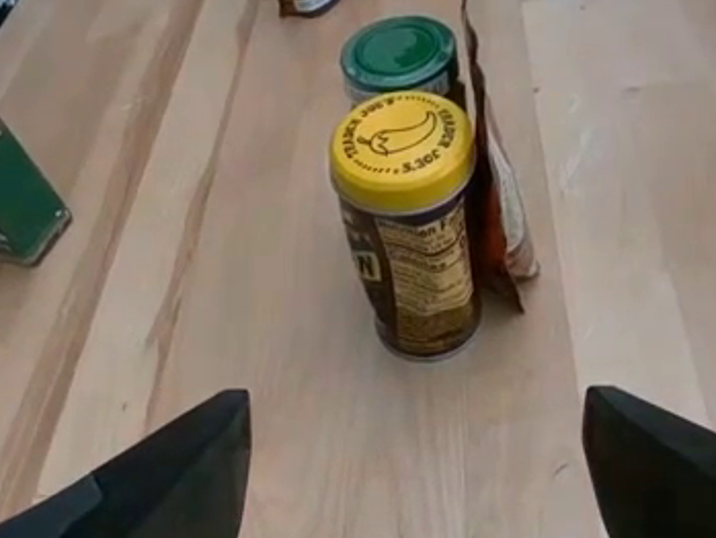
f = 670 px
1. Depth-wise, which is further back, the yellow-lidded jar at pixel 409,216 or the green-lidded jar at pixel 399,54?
green-lidded jar
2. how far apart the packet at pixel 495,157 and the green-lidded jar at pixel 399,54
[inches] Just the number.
2.3
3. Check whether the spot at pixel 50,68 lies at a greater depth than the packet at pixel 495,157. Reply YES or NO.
YES.
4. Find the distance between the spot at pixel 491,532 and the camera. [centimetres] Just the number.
24.0
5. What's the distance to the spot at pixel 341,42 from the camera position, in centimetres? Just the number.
45.1
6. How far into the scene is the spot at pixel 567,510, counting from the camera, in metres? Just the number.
0.240
